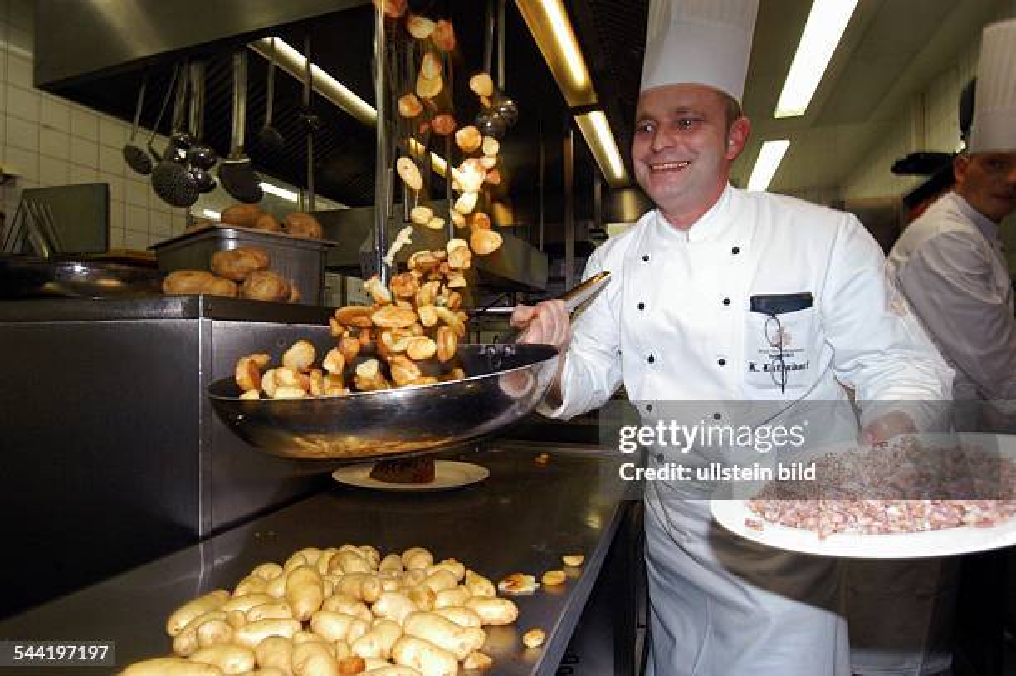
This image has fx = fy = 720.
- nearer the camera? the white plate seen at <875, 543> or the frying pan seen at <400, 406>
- the frying pan
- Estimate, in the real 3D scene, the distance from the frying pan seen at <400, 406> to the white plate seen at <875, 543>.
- 539 mm
